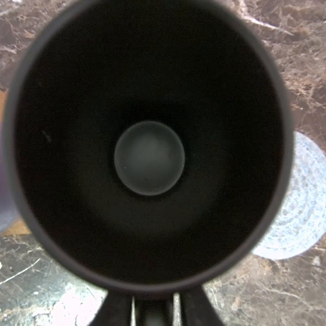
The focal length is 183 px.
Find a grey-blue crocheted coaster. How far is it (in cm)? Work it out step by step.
Position in the image: (305, 203)
Edges: (283, 258), (322, 150)
Span in pixels = √((322 − 283)² + (258 − 150)²) = 115 px
Real span ≈ 9.8 cm
Distance = focal length × real span ÷ span in pixels = 183 × 9.8 ÷ 115 = 15.6 cm
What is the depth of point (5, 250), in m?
0.157
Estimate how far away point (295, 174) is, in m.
0.164
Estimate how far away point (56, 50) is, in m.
0.060
